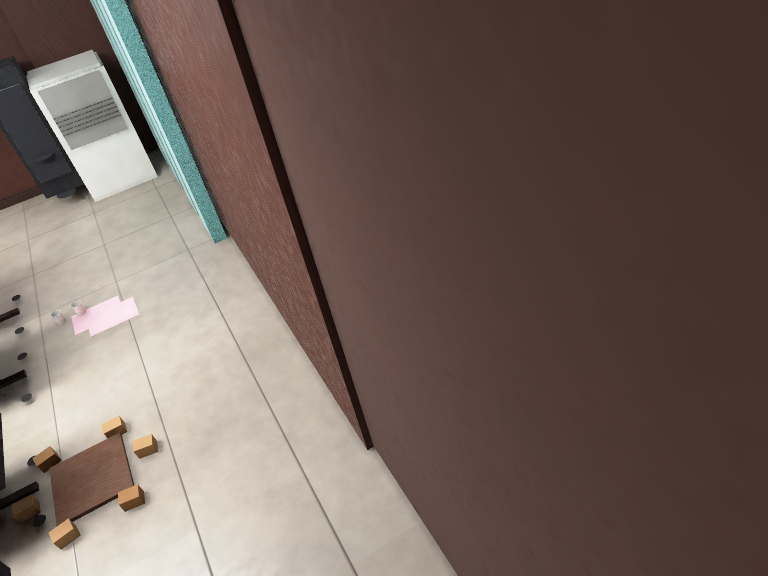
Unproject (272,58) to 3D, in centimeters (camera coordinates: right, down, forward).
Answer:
(-29.9, -61.6, 163.0)

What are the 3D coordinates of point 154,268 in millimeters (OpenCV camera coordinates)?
(-1826, -155, 4831)

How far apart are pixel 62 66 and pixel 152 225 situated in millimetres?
1563

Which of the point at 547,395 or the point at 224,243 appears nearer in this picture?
the point at 547,395

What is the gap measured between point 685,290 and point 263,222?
247.2 centimetres

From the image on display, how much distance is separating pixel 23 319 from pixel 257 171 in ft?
10.612

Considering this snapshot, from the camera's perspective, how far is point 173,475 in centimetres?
338.0

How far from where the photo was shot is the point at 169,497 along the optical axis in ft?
10.765

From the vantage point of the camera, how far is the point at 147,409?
3764 mm

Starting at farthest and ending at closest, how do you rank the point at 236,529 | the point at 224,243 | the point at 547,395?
1. the point at 224,243
2. the point at 236,529
3. the point at 547,395

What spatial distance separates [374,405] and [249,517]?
1.024 meters

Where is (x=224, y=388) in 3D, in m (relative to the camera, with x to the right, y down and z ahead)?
(-0.994, 0.627, 3.786)

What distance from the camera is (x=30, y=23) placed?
5.249 metres

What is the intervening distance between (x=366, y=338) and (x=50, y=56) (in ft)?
16.202

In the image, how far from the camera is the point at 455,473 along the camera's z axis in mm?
1896

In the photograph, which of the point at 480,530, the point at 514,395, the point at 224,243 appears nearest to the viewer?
the point at 514,395

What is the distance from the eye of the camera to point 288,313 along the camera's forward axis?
3738 millimetres

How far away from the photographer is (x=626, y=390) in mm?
814

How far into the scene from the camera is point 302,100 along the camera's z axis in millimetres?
1557

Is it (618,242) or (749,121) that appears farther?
(618,242)

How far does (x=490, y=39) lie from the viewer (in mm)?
734

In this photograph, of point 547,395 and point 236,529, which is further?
point 236,529

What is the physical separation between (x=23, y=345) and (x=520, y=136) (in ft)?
15.171
